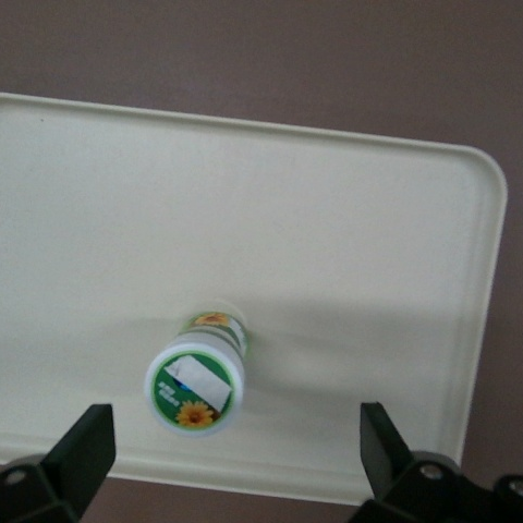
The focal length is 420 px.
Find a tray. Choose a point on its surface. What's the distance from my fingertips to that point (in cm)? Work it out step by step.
Where the fingertips would meet: pixel (239, 406), depth ≈ 15.5 cm
Tray: pixel (106, 222), depth ≈ 30.0 cm
Ahead = object depth - fingertip depth = 30.0 - 15.5 = 14.5 cm
Right of the fingertips ≈ -10.4 cm
Down from the fingertips ≈ -8.1 cm
Total distance = √(ahead² + right² + down²) = √(14.5² + (-10.4)² + (-8.1)²) = 19.6 cm
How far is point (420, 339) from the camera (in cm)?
30.7
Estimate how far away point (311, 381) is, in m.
0.311
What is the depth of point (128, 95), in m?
0.292
